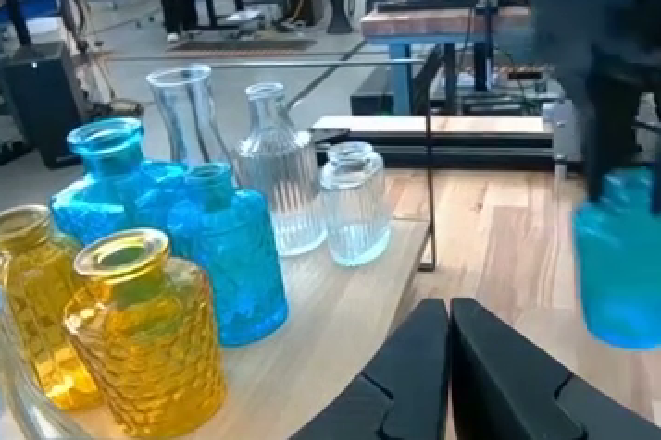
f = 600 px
Q1. Determine the length of the yellow vase seen at (141,322). Measure in cm. Round it. Write numbers in words.
A1. eleven centimetres

Q2. How far is the yellow vase seen at (141,322) from me, looking through this camera, in cm? Round it. Write numbers in words.
A2. twenty-nine centimetres

